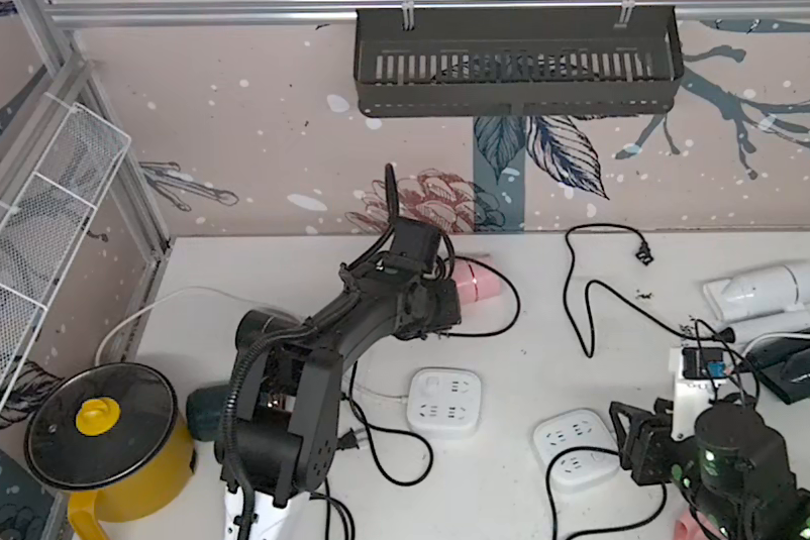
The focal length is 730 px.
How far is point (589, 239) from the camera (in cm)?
122.4
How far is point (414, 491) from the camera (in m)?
0.935
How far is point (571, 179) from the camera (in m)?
1.201
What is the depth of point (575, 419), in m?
0.976
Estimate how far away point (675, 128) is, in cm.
113.5
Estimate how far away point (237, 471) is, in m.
0.638
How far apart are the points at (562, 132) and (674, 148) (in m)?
0.182
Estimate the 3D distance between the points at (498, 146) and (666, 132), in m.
0.261
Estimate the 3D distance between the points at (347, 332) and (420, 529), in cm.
33.3
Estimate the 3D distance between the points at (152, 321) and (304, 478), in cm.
62.1
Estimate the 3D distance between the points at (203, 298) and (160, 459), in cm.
37.2
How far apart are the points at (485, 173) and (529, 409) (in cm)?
40.8
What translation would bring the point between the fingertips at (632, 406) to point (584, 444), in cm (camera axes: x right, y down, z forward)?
-3.3, 6.9, 13.0
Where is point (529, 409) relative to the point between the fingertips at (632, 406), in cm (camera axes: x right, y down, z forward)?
-9.9, 3.1, 18.2
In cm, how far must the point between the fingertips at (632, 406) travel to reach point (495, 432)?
23.8
